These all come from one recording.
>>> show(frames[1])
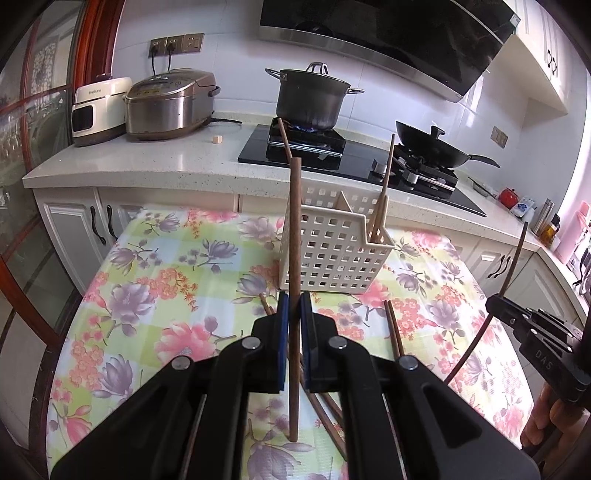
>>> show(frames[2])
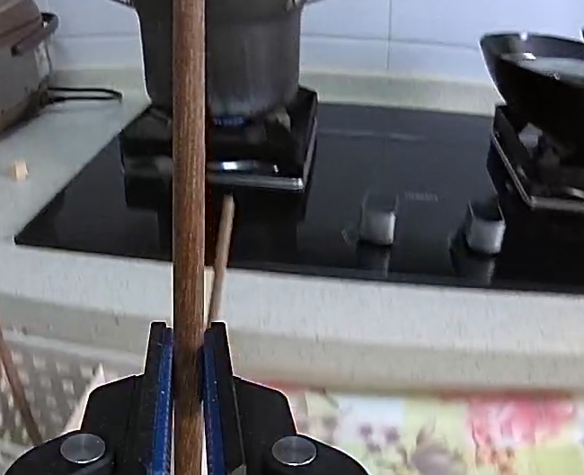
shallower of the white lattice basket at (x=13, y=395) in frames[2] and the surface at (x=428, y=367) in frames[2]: The white lattice basket at (x=13, y=395) in frames[2].
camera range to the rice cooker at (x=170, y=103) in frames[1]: 0.456 m.
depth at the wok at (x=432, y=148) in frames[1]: 0.583 m.
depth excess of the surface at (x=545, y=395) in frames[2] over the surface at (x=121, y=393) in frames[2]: 0.360 m.
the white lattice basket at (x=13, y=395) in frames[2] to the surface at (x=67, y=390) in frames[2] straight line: 0.038 m.
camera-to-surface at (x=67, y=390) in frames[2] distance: 0.327 m.
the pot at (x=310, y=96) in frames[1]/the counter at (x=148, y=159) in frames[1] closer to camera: The counter.
